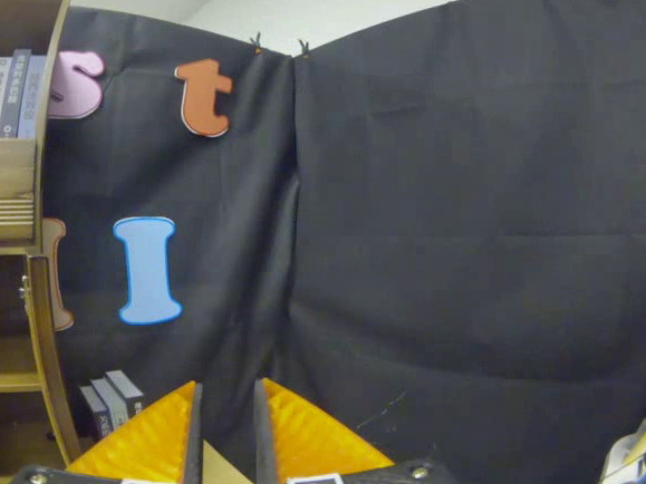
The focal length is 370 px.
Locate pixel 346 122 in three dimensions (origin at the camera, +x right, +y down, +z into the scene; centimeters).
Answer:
(8.5, -39.6, 101.4)

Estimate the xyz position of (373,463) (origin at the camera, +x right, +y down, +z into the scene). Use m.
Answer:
(0.019, 0.068, 0.082)

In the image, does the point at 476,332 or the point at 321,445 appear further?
the point at 476,332

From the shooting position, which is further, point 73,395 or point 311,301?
point 311,301

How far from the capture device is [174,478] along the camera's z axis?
0.226 ft

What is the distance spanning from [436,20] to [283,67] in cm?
60.1

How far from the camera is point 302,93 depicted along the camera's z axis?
112.9 cm

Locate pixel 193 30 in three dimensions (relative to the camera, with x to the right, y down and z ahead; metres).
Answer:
(-0.386, -0.827, 0.973)

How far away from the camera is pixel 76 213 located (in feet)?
2.285

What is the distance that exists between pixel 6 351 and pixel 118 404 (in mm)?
252

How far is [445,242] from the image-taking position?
2.634 feet

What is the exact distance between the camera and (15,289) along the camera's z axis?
0.568 m

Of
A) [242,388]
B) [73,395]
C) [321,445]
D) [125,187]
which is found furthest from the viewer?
[242,388]

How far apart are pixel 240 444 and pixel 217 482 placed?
14.84 inches

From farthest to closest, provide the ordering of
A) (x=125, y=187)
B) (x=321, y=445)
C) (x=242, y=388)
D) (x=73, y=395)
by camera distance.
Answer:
(x=242, y=388) > (x=125, y=187) > (x=73, y=395) > (x=321, y=445)

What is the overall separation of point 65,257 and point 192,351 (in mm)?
434

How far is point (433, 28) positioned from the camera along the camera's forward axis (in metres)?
0.848

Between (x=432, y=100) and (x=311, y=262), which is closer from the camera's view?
(x=432, y=100)

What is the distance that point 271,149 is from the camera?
3.511 ft

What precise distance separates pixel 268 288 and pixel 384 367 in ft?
1.383

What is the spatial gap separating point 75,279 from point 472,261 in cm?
90.3

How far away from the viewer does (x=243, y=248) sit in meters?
0.984

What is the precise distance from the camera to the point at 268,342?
104.1 cm
